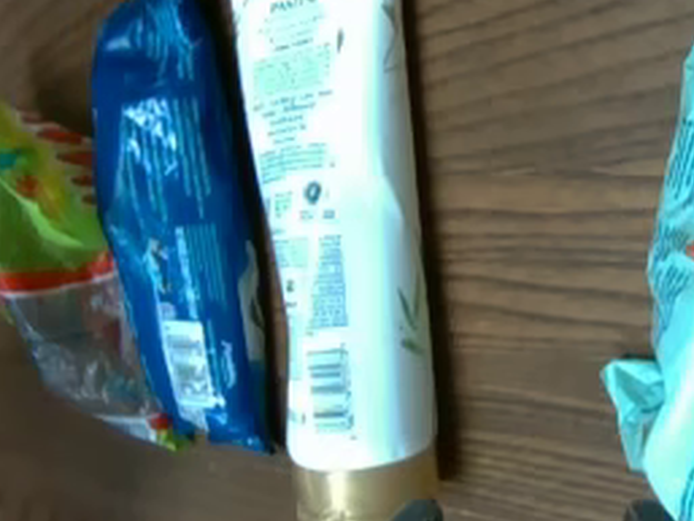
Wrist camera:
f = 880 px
Q: At what distance from the camera does point <625, 473> appear (centimeters)?
A: About 25.8 cm.
Q: At what distance from the camera does point <306, 406> appear (centimeters)?
A: About 27.8 cm.
Q: At what distance from the camera does point <252, 214> appear (centimeters)?
A: About 34.9 cm.
Q: At what distance from the camera does point <130, 63> appear (centimeters)?
A: About 33.4 cm.
Q: At what distance from the camera does point <60, 454> appear (centimeters)?
A: About 51.0 cm.
Q: At what distance from the camera does point <93, 346> appear (centimeters)?
A: About 38.0 cm.
